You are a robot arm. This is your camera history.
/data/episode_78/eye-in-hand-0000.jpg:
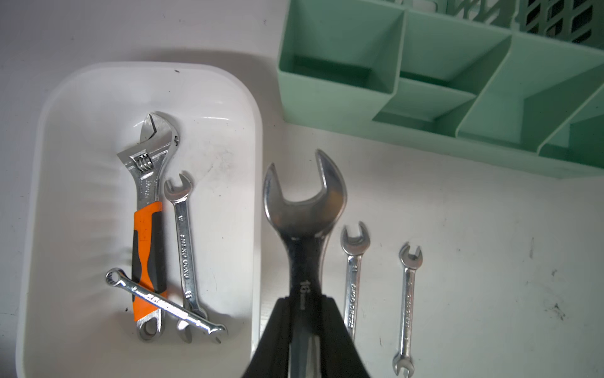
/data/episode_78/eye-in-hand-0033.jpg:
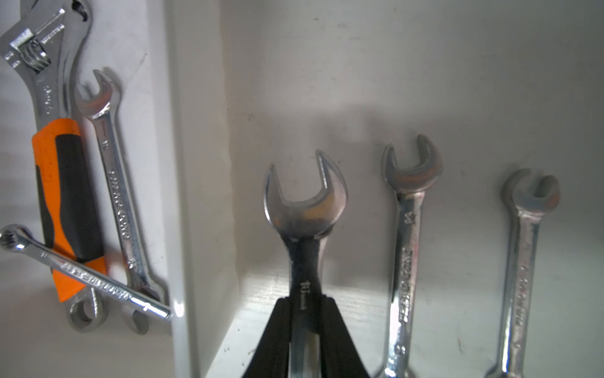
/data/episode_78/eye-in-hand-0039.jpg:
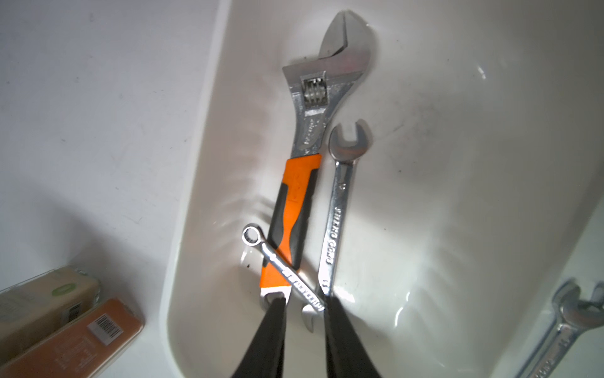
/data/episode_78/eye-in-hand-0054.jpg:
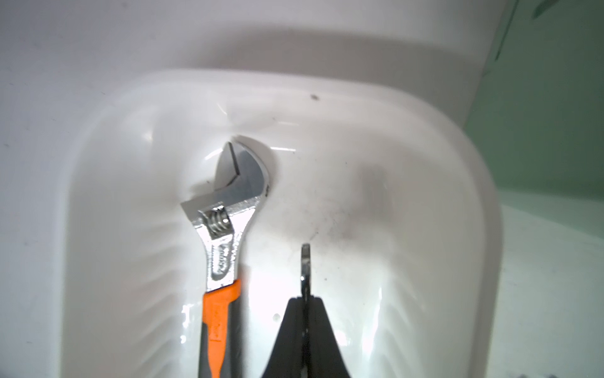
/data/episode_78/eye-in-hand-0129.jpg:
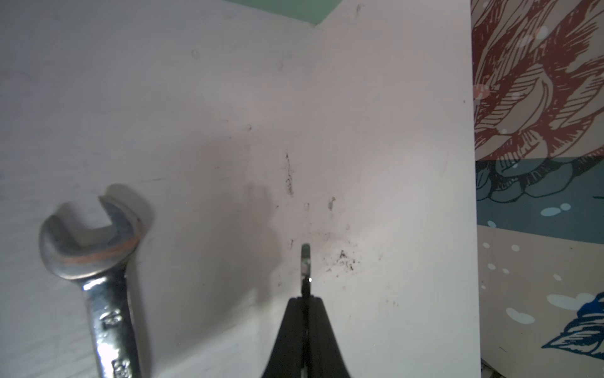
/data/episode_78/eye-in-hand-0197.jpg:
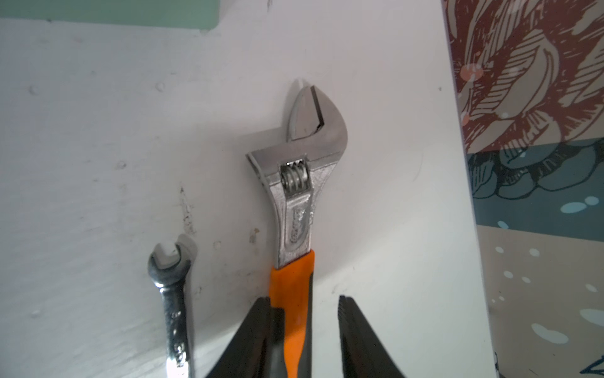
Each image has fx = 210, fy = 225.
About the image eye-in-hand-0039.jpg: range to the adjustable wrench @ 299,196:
145 mm
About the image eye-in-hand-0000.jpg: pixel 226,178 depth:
218 mm
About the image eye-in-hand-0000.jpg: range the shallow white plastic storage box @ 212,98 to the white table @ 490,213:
314 mm
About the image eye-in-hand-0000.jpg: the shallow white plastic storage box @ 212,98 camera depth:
204 mm
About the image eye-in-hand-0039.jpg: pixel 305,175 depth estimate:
143 mm
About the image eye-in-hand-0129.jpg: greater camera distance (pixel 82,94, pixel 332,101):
Pixel 332,101
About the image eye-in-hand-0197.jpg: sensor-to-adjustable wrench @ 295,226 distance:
100 mm
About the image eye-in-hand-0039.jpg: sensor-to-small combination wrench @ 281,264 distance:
149 mm
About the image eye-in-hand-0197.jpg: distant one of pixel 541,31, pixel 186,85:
Pixel 541,31
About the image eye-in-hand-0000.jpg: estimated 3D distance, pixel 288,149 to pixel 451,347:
257 mm
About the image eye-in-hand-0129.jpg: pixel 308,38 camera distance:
118 mm
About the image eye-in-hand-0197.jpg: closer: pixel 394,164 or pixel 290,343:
Pixel 290,343
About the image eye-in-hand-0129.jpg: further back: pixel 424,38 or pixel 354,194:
Pixel 424,38
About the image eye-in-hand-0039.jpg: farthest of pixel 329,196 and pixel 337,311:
Pixel 329,196
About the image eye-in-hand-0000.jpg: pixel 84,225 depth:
182 mm
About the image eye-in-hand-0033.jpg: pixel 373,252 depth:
120 mm
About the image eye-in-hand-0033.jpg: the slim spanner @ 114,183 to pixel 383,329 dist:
179 mm
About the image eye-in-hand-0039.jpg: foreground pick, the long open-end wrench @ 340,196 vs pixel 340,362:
Pixel 340,362
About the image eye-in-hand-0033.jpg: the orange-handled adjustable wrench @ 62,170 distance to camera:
120 mm
